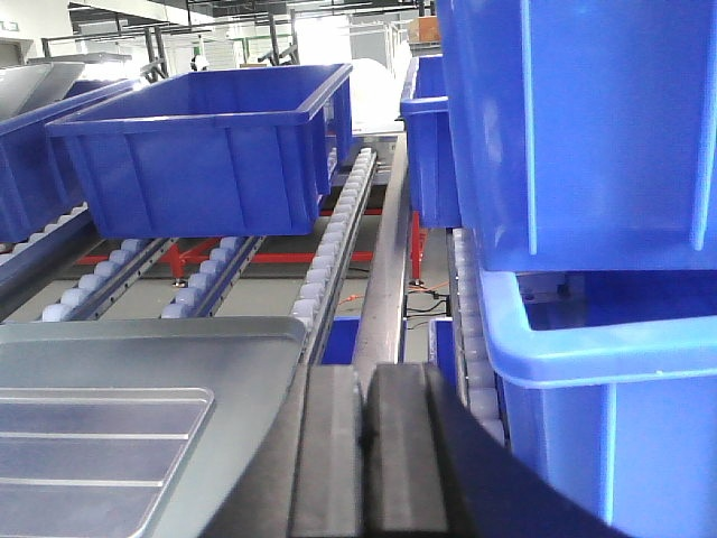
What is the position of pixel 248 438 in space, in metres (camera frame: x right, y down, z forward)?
(-0.076, 0.132, 0.389)

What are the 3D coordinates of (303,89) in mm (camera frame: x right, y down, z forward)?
(-99, -304, 1028)

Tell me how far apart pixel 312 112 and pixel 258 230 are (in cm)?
17.2

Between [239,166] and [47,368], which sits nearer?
[47,368]

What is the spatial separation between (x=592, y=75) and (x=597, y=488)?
17.4 centimetres

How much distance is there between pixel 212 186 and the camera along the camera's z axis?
28.49 inches

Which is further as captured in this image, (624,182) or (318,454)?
(624,182)

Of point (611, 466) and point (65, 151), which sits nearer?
point (611, 466)

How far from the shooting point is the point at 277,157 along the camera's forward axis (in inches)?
27.40

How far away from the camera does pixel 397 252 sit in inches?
24.01

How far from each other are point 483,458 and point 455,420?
0.010m

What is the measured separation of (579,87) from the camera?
231mm

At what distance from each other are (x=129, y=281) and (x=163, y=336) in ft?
0.776

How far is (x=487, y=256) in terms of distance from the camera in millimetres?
271

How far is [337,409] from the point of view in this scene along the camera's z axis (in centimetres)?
9.0

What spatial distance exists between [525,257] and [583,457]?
0.091 metres

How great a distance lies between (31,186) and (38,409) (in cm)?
45.0

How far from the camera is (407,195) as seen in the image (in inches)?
30.48

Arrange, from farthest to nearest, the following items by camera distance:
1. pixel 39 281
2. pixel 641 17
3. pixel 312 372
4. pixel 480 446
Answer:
1. pixel 39 281
2. pixel 641 17
3. pixel 312 372
4. pixel 480 446

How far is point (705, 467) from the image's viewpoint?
0.751 feet

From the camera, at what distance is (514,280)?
26.2 cm

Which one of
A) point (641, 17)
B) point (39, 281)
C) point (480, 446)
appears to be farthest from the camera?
point (39, 281)

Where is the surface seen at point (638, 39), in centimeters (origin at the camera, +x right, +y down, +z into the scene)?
(11.2, -8.4, 21.9)
